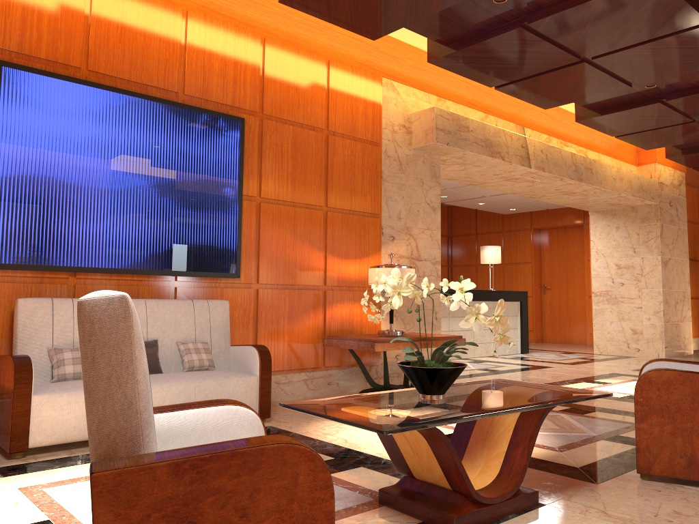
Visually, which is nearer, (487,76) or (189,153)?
(189,153)

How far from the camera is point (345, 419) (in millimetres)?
2324

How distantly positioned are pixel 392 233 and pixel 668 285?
22.2 feet

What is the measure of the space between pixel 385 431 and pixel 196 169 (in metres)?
3.57

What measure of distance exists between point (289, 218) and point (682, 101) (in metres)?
4.80

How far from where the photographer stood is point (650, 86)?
685 cm

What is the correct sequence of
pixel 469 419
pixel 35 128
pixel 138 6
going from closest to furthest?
pixel 469 419 < pixel 35 128 < pixel 138 6

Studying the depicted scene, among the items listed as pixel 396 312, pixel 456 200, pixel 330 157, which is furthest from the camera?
pixel 456 200

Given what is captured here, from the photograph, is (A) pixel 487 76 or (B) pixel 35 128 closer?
(B) pixel 35 128

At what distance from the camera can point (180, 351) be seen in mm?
4591

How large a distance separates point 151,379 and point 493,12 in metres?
3.97

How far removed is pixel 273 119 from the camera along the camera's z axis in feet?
19.0

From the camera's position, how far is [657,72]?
614 cm

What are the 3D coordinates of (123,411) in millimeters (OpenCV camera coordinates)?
(-532, 407, 1421)

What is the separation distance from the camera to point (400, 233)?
22.6 feet

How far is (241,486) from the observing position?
1417mm

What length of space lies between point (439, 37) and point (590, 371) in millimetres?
5274

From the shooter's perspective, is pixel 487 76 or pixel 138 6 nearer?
pixel 138 6

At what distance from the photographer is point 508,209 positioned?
13117 mm

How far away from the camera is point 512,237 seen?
48.2ft

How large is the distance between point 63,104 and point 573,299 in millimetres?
12006

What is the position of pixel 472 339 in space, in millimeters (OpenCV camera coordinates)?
(2063, 1712, 10184)

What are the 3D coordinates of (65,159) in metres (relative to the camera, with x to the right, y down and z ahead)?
(-2.09, -0.57, 4.45)
